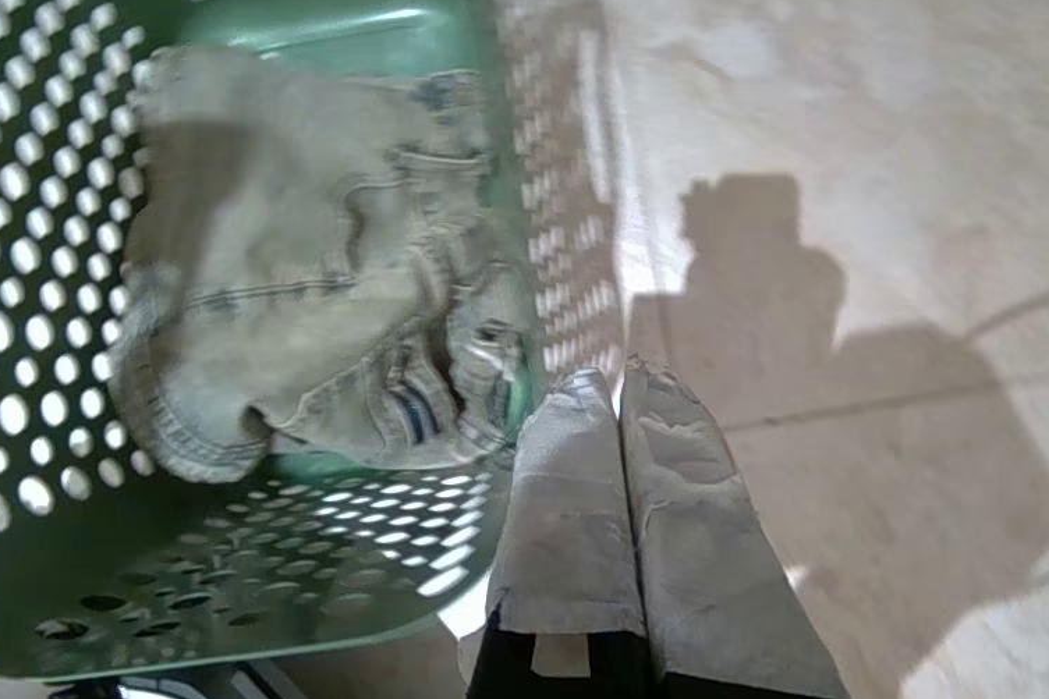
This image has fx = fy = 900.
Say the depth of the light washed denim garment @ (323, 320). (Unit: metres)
0.488 m
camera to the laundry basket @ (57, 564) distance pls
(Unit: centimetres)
39.4 cm
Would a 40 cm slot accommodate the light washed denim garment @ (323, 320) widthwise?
Yes
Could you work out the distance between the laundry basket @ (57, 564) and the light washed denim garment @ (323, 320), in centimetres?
17.9 cm
